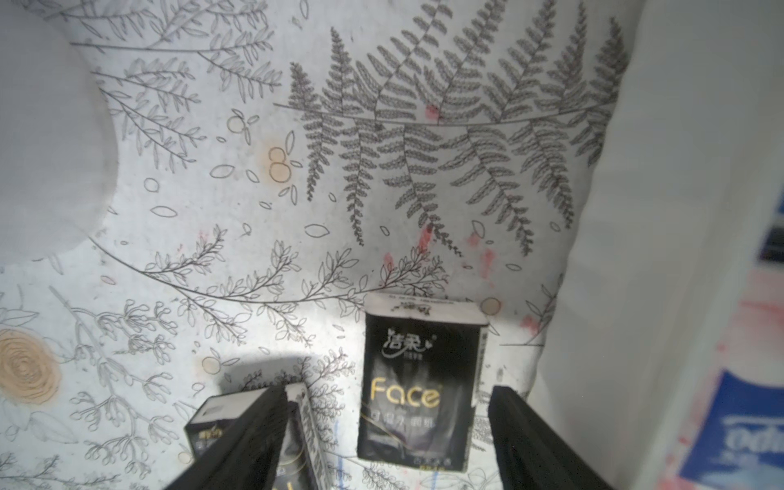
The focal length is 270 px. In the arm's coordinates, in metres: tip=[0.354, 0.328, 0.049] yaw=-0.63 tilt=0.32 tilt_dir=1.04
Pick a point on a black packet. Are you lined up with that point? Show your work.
Black packet: pixel (426, 337)
Going straight down, the gripper lands at: (390, 383)
Error right in the image ~ 0.012 m
Error up in the image ~ 0.017 m
Image right, in the arm's axes = (cos(yaw), sin(yaw)) = (cos(-0.63), sin(-0.63)) = (0.808, -0.589)
Image up, in the arm's axes = (-sin(yaw), cos(yaw)) = (0.589, 0.808)
Move = error right * image right + error up * image up = 0.012 * (0.808, -0.589) + 0.017 * (0.589, 0.808) = (0.020, 0.007) m
Target = tip + move = (0.354, 0.328) + (0.020, 0.007) = (0.374, 0.335) m
Distance to move = sqrt(0.020**2 + 0.007**2) = 0.021 m
Lined up (within 0.02 m)? 0.021 >= 0.02, so no
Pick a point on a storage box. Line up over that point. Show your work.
Storage box: pixel (303, 473)
Going straight down, the gripper lands at: (390, 383)
Error right in the image ~ -0.038 m
Error up in the image ~ -0.043 m
Image right, in the arm's axes = (cos(yaw), sin(yaw)) = (cos(-0.63), sin(-0.63)) = (0.808, -0.589)
Image up, in the arm's axes = (-sin(yaw), cos(yaw)) = (0.589, 0.808)
Move = error right * image right + error up * image up = -0.038 * (0.808, -0.589) + (-0.043) * (0.589, 0.808) = (-0.056, -0.012) m
Target = tip + move = (0.354, 0.328) + (-0.056, -0.012) = (0.298, 0.316) m
Distance to move = sqrt((-0.056)**2 + (-0.012)**2) = 0.057 m
Already lined up (within 0.02 m)? 0.057 >= 0.02, so no
